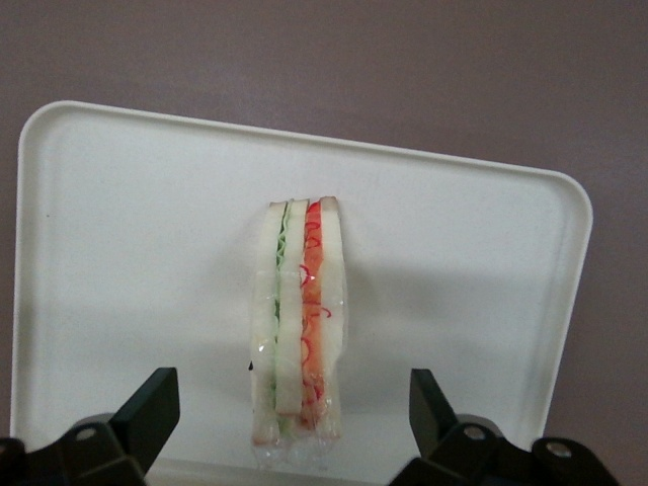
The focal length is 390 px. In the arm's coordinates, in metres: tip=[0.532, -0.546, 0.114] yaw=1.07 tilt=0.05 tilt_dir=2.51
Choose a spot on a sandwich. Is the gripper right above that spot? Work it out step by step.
Sandwich: pixel (297, 330)
Where the gripper would land: (302, 339)
Gap right in the picture ≈ -0.003 m
Gap up in the picture ≈ 0.004 m
Picture right, in the arm's axes = (cos(yaw), sin(yaw)) = (cos(1.07), sin(1.07)) = (0.480, 0.877)
Picture up, in the arm's axes = (-sin(yaw), cos(yaw)) = (-0.877, 0.480)
Move = gap right × picture right + gap up × picture up = -0.003 × (0.480, 0.877) + 0.004 × (-0.877, 0.480) = (-0.005, -0.001) m
Target = tip + move = (0.532, -0.546) + (-0.005, -0.001) = (0.527, -0.547) m
Distance to move = √((-0.005)² + (-0.001)²) = 0.005 m
Lined up (within 0.02 m)? 0.005 < 0.02, so yes
